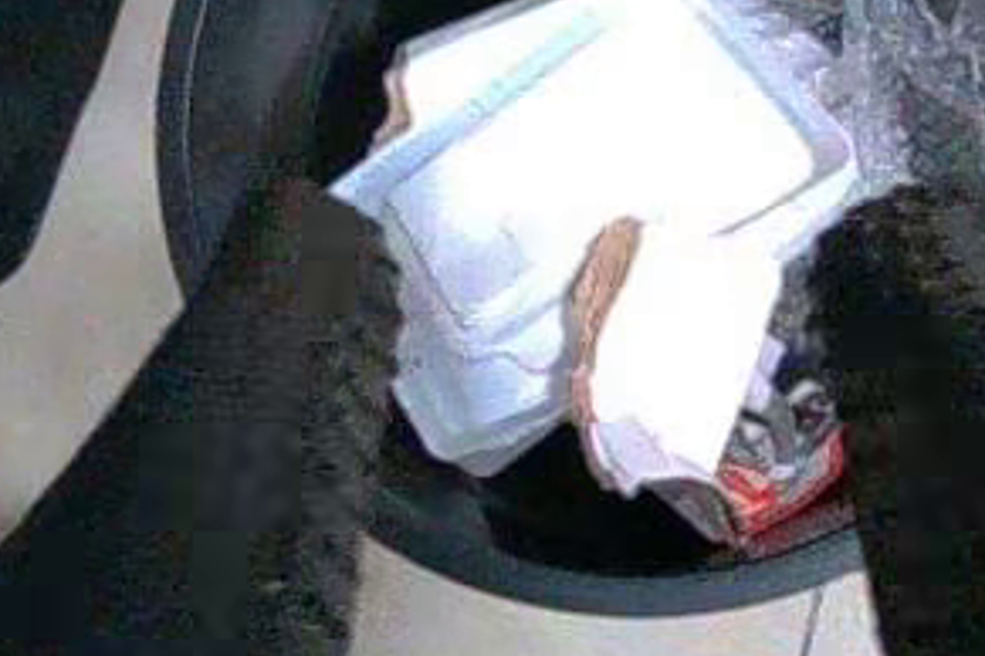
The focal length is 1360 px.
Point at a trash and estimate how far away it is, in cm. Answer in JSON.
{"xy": [671, 306], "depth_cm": 37.9}
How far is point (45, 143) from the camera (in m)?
0.608
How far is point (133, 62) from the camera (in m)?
0.638
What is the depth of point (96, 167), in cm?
63.4
